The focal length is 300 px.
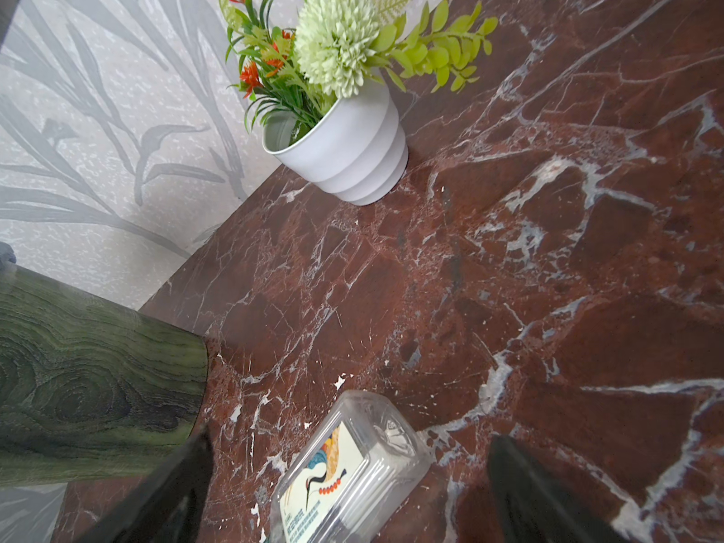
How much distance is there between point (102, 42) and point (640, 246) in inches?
24.05

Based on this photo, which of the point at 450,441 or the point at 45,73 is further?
the point at 45,73

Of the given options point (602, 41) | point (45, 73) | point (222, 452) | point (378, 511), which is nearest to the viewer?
point (378, 511)

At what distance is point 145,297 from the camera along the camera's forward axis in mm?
732

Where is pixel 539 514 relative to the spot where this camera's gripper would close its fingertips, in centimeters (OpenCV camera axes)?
(4.7, 0.1, -2.2)

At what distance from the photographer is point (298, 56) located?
8.89 inches

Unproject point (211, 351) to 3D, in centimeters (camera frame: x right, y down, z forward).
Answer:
(-22.0, 11.0, 43.3)

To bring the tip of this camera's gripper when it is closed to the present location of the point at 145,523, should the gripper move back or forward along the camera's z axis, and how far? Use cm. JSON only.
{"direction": "back", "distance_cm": 3.2}

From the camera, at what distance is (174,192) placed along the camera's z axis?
1.839 feet

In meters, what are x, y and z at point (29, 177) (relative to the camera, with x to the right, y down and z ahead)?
(-0.558, -0.148, 0.482)

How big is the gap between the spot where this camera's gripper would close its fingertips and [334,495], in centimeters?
10.7

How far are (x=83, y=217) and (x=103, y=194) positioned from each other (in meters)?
0.072

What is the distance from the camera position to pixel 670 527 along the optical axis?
143 millimetres

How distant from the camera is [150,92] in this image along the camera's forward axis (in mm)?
442

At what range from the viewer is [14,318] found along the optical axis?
27.6 cm

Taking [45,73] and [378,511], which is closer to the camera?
[378,511]

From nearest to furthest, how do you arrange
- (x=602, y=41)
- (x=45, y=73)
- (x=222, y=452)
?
(x=602, y=41)
(x=222, y=452)
(x=45, y=73)

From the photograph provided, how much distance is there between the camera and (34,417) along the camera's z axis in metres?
0.280

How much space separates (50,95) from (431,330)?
59.7 cm

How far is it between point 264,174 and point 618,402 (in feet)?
1.861

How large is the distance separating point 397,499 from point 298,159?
254 millimetres

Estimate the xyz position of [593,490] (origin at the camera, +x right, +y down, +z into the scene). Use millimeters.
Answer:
(117, 104, 161)

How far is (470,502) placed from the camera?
0.616 ft

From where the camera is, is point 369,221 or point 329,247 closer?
point 369,221

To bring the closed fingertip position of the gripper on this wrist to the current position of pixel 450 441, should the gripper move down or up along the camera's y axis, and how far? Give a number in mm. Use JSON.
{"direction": "down", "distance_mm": 56}

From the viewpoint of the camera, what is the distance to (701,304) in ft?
0.543

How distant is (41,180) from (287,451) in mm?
600
